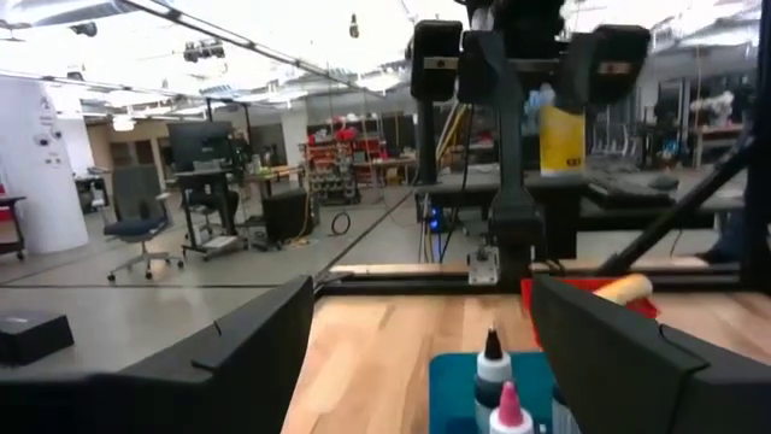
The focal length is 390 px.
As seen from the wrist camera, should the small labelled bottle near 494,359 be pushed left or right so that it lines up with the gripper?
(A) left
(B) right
(A)
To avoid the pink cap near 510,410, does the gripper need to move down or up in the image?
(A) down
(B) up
(B)
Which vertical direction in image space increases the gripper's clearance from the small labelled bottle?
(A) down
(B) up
(B)
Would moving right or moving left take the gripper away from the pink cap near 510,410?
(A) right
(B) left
(B)
